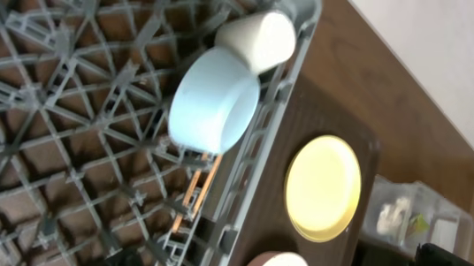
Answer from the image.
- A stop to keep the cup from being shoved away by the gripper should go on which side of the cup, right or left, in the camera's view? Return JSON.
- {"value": "left"}
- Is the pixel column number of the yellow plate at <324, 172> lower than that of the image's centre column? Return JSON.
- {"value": "no"}
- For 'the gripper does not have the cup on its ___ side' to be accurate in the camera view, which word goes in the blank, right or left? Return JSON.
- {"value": "right"}
